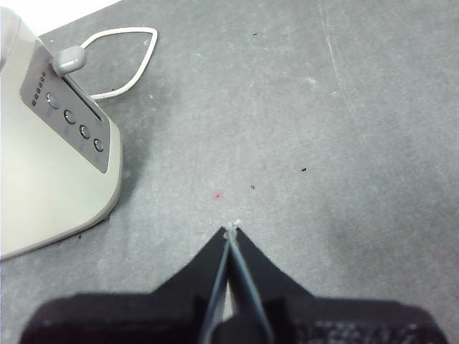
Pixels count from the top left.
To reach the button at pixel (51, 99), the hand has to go left.
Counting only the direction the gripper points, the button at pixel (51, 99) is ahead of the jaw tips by 16cm.
